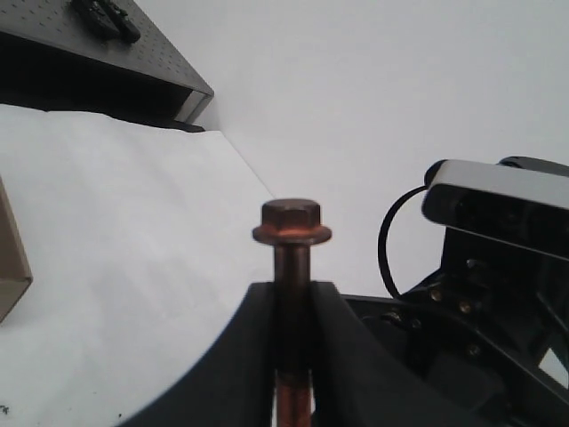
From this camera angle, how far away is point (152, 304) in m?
0.418

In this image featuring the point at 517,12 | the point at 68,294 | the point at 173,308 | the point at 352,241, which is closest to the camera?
the point at 68,294

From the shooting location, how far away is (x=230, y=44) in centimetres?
83.3

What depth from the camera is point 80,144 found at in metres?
0.522

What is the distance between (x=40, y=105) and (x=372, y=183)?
19.29 inches

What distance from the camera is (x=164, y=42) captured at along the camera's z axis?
867mm

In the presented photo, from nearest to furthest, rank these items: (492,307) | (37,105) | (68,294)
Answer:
(492,307), (68,294), (37,105)

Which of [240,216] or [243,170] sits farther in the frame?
[243,170]

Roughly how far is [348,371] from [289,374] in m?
0.036

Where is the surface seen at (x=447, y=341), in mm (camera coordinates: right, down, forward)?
(62, 56, 168)

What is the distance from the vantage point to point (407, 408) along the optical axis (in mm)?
63

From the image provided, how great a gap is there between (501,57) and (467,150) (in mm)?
139

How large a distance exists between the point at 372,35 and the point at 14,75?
512mm

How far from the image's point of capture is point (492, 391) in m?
0.154

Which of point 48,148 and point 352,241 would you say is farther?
point 352,241

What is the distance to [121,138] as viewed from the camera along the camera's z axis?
598 millimetres

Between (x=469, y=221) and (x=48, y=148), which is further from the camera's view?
(x=48, y=148)

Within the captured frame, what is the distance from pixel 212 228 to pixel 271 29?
15.83 inches

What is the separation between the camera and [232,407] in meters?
0.064

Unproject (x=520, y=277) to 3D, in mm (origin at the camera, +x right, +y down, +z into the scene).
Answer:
(99, 35, 186)

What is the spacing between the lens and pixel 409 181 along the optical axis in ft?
2.303

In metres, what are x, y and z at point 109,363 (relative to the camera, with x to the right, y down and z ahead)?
(-0.136, 0.131, 0.344)

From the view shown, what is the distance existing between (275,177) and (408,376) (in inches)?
29.13
